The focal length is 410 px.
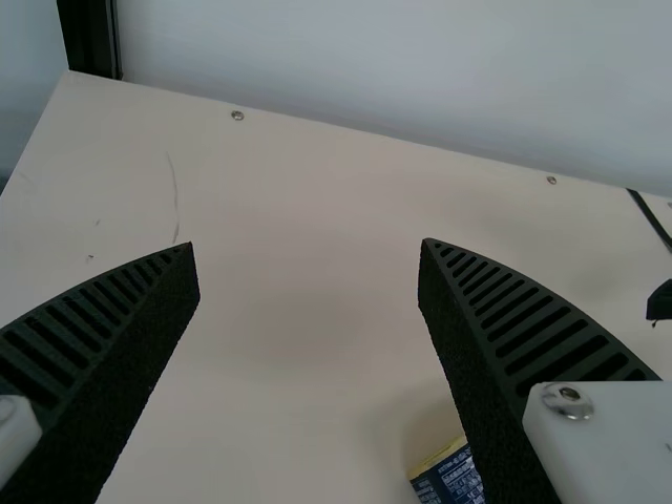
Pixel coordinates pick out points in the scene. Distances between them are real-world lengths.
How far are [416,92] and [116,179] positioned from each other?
362 mm

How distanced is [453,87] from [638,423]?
1.700 feet

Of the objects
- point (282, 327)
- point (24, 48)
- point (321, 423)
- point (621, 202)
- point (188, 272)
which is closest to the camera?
point (188, 272)

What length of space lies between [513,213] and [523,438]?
0.486m

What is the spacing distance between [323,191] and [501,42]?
0.917 feet

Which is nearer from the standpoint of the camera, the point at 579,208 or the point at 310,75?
the point at 310,75

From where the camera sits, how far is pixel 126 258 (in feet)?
1.008

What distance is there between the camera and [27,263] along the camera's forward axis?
281 mm

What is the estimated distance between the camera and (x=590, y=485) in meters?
0.056

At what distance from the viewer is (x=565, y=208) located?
1.826ft

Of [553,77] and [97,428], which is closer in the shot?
[97,428]

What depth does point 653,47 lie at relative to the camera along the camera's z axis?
1.639ft

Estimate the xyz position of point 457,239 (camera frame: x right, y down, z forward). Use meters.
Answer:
(0.132, -0.006, 0.446)

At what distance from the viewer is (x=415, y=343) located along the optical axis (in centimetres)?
34.9

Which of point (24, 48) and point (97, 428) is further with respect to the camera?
point (24, 48)

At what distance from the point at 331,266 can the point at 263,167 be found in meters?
0.127

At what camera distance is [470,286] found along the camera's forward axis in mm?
107

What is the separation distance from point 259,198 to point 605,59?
46.4 centimetres

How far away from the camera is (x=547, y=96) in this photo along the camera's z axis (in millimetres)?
541

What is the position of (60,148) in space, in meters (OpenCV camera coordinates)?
(-0.235, -0.083, 0.345)

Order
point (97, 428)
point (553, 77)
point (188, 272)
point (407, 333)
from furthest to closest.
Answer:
point (553, 77)
point (407, 333)
point (188, 272)
point (97, 428)

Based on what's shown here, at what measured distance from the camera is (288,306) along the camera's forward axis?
0.331 m

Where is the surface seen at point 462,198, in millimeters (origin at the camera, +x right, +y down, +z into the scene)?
(152, -56, 493)
